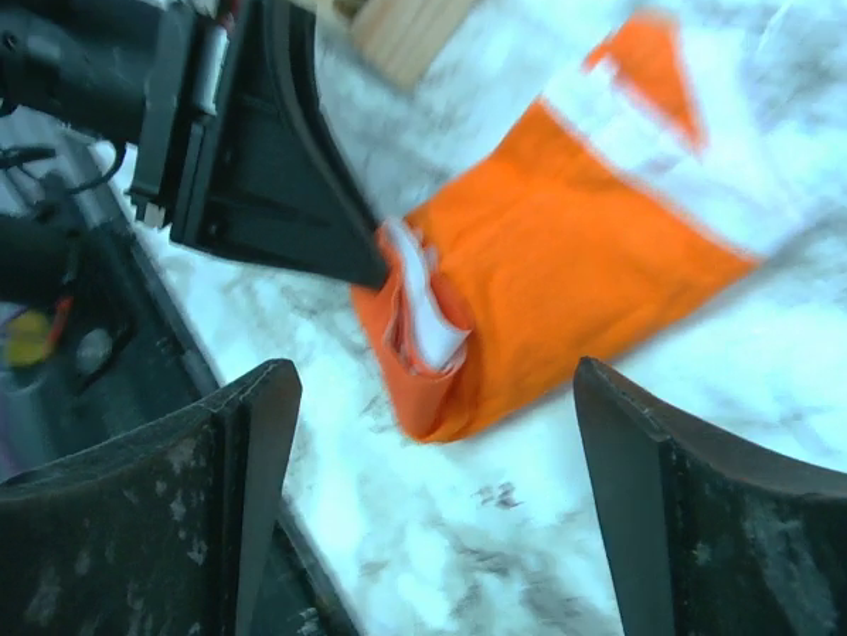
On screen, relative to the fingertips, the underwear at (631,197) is higher.
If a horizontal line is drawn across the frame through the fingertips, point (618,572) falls below it.
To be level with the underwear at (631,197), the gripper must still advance 8 cm.
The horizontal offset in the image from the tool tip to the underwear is 7 cm right.
